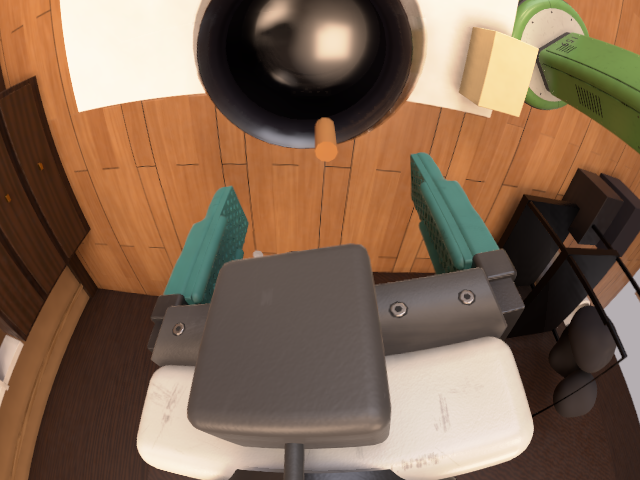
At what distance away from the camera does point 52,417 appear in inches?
48.19

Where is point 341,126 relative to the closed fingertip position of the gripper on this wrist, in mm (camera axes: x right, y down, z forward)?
(17, -72, 86)

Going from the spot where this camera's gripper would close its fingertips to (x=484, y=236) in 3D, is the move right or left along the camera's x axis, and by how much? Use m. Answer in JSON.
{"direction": "right", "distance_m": 0.055}

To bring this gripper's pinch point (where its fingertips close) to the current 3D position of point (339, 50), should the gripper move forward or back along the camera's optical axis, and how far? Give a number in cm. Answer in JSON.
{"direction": "forward", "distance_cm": 24.7}

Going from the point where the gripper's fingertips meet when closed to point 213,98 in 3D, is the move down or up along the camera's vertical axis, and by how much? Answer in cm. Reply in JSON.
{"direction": "up", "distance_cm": 9.0}

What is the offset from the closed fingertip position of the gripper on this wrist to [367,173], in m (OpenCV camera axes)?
(0.238, -0.309, 1.291)

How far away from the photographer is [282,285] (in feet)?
0.171

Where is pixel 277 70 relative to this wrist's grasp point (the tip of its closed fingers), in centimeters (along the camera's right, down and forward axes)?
(-7.2, -25.2, 26.9)

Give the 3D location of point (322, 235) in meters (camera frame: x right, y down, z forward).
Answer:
(0.015, -0.027, 1.733)

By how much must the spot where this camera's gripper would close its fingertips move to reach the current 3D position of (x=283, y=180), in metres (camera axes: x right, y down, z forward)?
(-0.188, -0.277, 1.317)

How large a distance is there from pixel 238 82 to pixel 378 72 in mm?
209

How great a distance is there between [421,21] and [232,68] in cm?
26.9

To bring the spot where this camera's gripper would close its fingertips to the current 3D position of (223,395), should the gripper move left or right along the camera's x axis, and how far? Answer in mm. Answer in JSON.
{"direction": "left", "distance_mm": 16}

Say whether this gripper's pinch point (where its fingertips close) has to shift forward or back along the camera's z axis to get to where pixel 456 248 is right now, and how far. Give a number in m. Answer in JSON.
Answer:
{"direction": "back", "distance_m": 0.065}

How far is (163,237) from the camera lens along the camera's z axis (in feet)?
5.684

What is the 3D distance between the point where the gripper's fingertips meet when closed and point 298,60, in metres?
0.371

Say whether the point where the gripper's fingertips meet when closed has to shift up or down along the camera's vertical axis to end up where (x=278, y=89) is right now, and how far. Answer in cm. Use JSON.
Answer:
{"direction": "up", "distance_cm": 22.0}

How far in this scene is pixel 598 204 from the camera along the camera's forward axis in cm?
118.2

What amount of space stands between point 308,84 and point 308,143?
26.3cm

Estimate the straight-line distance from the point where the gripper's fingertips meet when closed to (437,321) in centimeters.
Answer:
10.7
